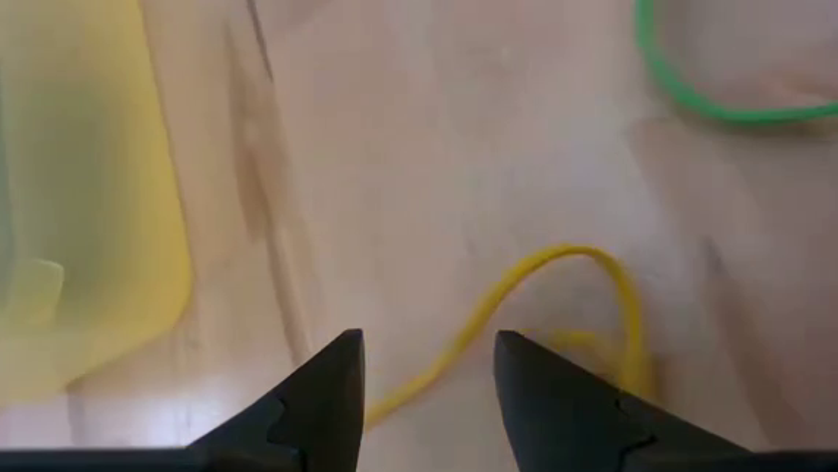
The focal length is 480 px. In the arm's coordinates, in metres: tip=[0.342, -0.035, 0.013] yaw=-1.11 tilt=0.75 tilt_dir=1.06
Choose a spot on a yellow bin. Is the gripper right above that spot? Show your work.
Yellow bin: at (53, 270)
Spot straight below the gripper: (447, 353)
Offset right in the image ≈ -0.085 m
Offset up in the image ≈ 0.021 m
Image right, in the arm's axes = (cos(yaw), sin(yaw)) = (cos(-1.11), sin(-1.11)) = (0.445, -0.896)
Image up, in the arm's axes = (-sin(yaw), cos(yaw)) = (0.896, 0.445)
Move = offset right · image right + offset up · image up = -0.085 · (0.445, -0.896) + 0.021 · (0.896, 0.445) = (-0.019, 0.086) m
Goal = tip + move = (0.342, -0.035) + (-0.019, 0.086) = (0.323, 0.051) m
Distance to move = √((-0.019)² + 0.086²) = 0.088 m
Lined up (within 0.02 m)? 0.088 ≥ 0.02, so no
